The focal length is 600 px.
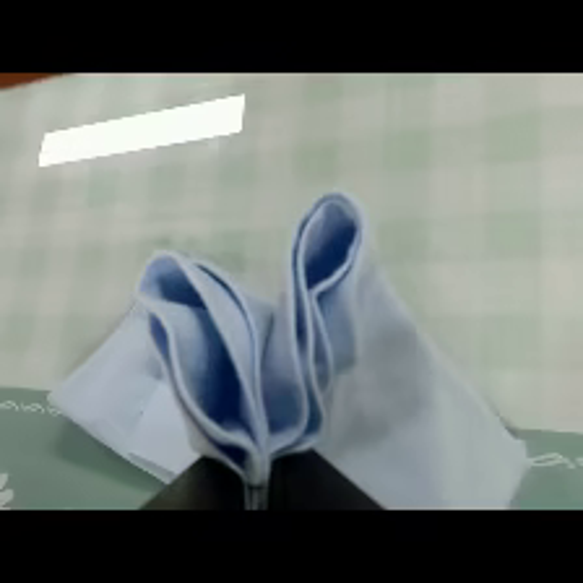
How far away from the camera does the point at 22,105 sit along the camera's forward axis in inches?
27.35

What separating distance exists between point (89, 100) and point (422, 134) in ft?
1.21

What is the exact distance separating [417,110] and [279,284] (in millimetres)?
177

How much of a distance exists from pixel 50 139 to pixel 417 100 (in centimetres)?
39.7

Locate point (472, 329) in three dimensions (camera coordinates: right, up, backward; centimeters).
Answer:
(15.3, -0.3, -41.7)

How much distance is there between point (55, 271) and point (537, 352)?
0.45m

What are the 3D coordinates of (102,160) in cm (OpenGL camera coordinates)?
(-15.5, 17.0, -61.6)

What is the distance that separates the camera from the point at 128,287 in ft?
1.84

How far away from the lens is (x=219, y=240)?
52.8cm

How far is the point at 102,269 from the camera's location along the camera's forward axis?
581 mm

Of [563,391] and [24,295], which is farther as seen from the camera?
[24,295]

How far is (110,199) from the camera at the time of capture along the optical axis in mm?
598

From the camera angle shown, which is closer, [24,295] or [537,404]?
[537,404]

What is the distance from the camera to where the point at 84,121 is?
641mm

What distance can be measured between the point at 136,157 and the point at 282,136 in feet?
0.52

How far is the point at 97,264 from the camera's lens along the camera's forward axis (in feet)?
1.92

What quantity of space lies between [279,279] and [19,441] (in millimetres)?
290

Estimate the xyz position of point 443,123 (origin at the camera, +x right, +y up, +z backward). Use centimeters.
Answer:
(14.8, 15.7, -46.5)

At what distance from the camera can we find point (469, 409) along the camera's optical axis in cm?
39.8

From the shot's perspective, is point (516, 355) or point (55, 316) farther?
point (55, 316)

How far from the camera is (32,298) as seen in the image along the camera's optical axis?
2.009 feet
